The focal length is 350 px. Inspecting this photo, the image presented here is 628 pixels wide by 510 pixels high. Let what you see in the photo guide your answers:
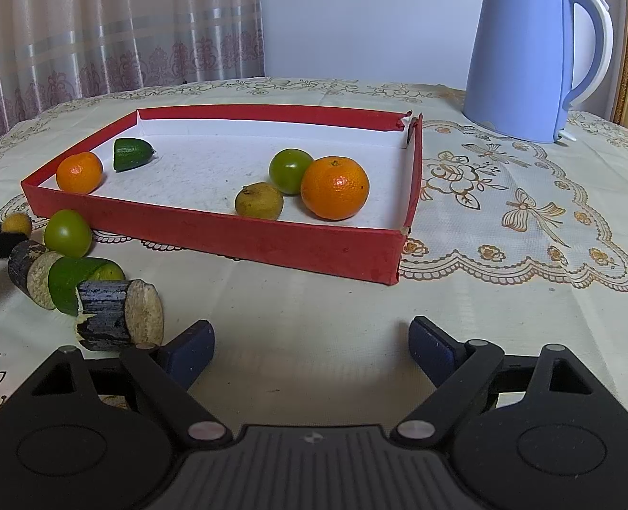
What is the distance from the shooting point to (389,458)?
5.1cm

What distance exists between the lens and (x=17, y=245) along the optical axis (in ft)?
0.538

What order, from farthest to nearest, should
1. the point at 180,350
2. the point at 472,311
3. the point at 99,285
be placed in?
the point at 472,311 > the point at 99,285 > the point at 180,350

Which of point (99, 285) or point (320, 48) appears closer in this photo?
point (99, 285)

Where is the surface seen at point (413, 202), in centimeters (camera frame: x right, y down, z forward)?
(5.5, -2.9, 19.2)

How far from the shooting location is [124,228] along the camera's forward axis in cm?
21.4

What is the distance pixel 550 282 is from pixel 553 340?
47mm

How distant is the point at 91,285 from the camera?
5.46 inches

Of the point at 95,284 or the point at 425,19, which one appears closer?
the point at 95,284

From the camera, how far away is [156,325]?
0.150 meters

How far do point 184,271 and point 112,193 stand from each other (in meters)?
0.134

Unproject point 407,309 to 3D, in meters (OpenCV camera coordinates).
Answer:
(0.047, 0.027, 0.174)

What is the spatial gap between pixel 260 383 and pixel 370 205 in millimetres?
149

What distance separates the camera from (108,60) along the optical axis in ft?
2.706

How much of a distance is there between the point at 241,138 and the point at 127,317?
0.826 feet

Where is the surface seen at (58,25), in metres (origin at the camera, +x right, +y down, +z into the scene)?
(-0.683, -0.603, 0.616)

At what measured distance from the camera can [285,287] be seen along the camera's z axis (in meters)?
0.187

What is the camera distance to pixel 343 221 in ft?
0.751

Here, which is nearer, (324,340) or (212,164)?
(324,340)

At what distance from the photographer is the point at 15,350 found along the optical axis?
140 mm

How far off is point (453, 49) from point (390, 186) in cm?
88.9

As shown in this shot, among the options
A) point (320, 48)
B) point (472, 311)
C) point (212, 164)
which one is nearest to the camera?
point (472, 311)

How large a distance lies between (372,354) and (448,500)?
0.114 m
